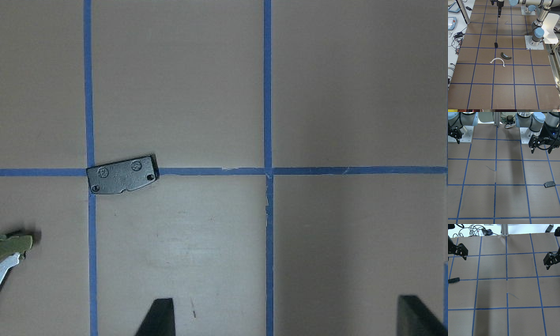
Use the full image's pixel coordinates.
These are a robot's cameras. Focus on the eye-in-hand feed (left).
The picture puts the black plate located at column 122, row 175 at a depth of 485 mm.
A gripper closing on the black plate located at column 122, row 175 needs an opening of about 40 mm.
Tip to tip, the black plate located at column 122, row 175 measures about 94 mm.
